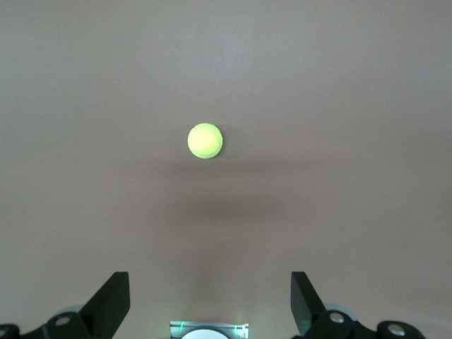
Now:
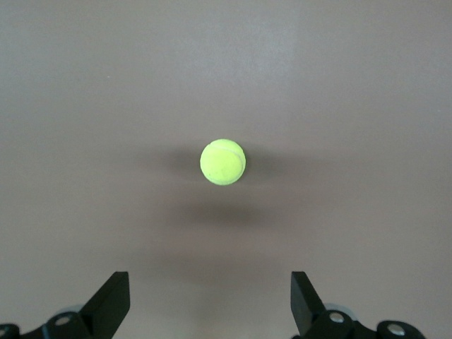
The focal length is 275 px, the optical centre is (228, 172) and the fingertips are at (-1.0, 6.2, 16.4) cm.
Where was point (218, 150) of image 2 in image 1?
[200, 131]
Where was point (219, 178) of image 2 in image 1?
[202, 152]
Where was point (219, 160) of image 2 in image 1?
[202, 138]
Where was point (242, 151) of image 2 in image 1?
[219, 131]
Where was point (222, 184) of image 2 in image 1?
[205, 158]
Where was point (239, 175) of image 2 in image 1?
[217, 150]
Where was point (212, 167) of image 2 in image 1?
[196, 144]
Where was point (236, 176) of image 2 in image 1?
[215, 151]
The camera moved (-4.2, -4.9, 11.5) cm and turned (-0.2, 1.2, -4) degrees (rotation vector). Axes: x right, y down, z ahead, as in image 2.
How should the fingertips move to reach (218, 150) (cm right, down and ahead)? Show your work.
In image 1: (200, 131)
Lens distortion: small
Without the rotation = (200, 131) rotated by (0.2, -1.2, 4) degrees = (197, 128)
Parallax in y = 128 - 150 = -22 px
Pixels from centre = 128 - 172 = -44 px
Depth = (focal length * move down - pixels from centre * move ahead) / parallax = (275 * (-4.9) - (-44) * 11.5) / (-22) = (-1347.5 - (-506)) / (-22) = -841.5 / (-22) = 38.2 cm
Right of the camera = (x - centre x) * depth / focal length = (218 - 228) * 38.2 / 275 = -1.4 cm
Down from the camera = (y - centre y) * depth / focal length = (150 - 172) * 38.2 / 275 = -3.1 cm
From the fingertips = (right, down, depth) - fingertips = (-1.4, -3.1, 38.2) - (-1.0, 6.2, 16.4) = (-0.4, -9.3, 21.8) cm
Would the fingertips close on that exact spot? no
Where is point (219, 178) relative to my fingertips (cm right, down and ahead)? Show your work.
In image 1: (202, 152)
Lens distortion: small
Without the rotation = (202, 152) rotated by (0.2, -1.2, 4) degrees = (198, 149)
Parallax in y = 149 - 178 = -29 px
Pixels from centre = 149 - 172 = -23 px
Depth = (focal length * move down - pixels from centre * move ahead) / parallax = (275 * (-4.9) - (-23) * 11.5) / (-29) = (-1347.5 - (-264.5)) / (-29) = -1083 / (-29) = 37.3 cm
Right of the camera = (x - centre x) * depth / focal length = (219 - 228) * 37.3 / 275 = -1.2 cm
Down from the camera = (y - centre y) * depth / focal length = (178 - 172) * 37.3 / 275 = 0.8 cm
From the fingertips = (right, down, depth) - fingertips = (-1.2, 0.8, 37.3) - (-1.0, 6.2, 16.4) = (-0.2, -5.4, 20.9) cm
Would the fingertips close on that exact spot? no
